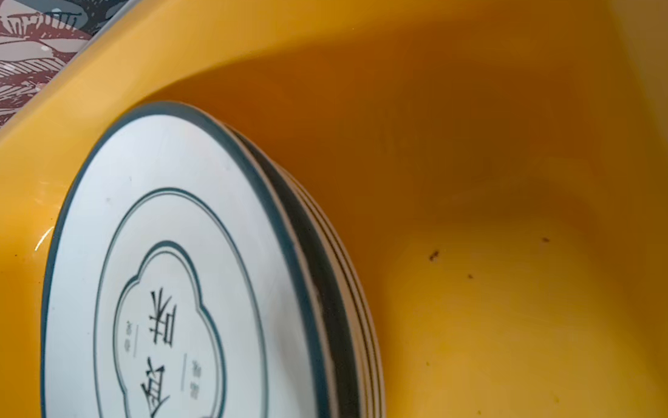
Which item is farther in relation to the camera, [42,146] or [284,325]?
[42,146]

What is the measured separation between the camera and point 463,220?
138 mm

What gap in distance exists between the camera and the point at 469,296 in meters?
0.14

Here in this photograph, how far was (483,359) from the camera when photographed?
0.14 m

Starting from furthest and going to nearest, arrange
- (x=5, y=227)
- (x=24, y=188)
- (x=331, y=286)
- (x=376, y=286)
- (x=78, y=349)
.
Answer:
(x=5, y=227) > (x=24, y=188) > (x=78, y=349) > (x=376, y=286) > (x=331, y=286)

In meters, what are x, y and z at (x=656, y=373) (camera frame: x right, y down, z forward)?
(0.077, 0.037, 0.112)

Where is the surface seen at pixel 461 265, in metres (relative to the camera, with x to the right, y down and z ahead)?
(0.040, 0.017, 0.139)

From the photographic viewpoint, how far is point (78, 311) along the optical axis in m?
0.18

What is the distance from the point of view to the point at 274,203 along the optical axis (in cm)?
10.6

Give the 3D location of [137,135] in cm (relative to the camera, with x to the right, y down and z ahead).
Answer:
(-7.4, -2.6, 14.4)

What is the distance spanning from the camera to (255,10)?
0.11m

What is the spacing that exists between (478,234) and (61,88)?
6.02 inches

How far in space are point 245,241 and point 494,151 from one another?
0.262 feet

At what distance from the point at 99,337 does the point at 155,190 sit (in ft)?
0.27

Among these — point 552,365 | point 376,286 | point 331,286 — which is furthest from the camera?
point 376,286

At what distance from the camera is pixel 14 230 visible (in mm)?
245

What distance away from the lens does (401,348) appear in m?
0.15

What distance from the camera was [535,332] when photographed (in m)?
0.13

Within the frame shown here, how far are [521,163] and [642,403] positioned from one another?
0.06 metres

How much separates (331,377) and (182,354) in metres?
0.07

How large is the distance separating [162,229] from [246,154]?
5.4 cm

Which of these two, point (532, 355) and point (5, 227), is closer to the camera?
point (532, 355)
